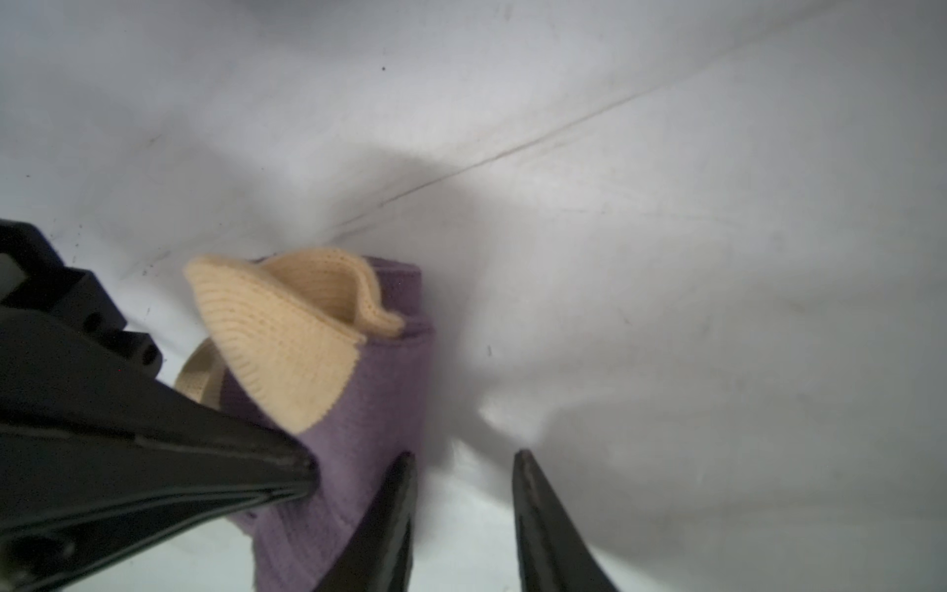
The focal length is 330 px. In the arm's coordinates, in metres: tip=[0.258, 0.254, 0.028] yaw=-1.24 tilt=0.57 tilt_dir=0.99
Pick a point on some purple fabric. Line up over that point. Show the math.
Purple fabric: pixel (301, 531)
Where the gripper would land: (475, 440)
Offset right in the picture ≈ -0.042 m
Offset up in the picture ≈ -0.017 m
Picture right, in the arm's axes = (cos(yaw), sin(yaw)) = (cos(-1.24), sin(-1.24)) = (0.325, -0.946)
Picture up, in the arm's axes = (-sin(yaw), cos(yaw)) = (0.946, 0.325)
Move = offset right * picture right + offset up * picture up = -0.042 * (0.325, -0.946) + (-0.017) * (0.946, 0.325) = (-0.030, 0.034) m
Target = tip + move = (0.258, 0.254) + (-0.030, 0.034) = (0.228, 0.288) m
Length of the move = sqrt((-0.030)^2 + 0.034^2) = 0.045 m
Lined up before the move (within 0.02 m)? 0.045 >= 0.02, so no
